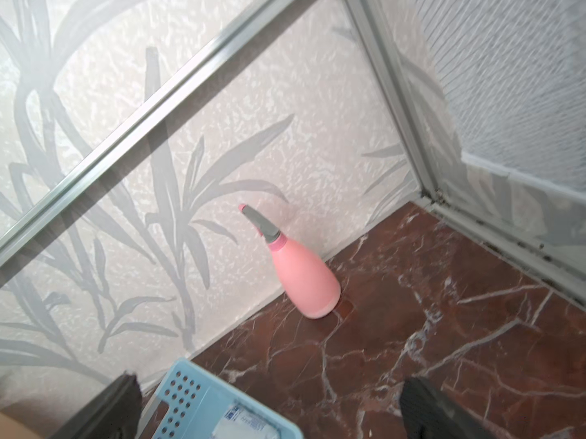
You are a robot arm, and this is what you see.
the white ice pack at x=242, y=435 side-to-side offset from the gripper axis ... left by 39 millimeters
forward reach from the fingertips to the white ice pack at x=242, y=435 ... 153 millimeters
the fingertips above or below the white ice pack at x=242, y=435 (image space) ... above
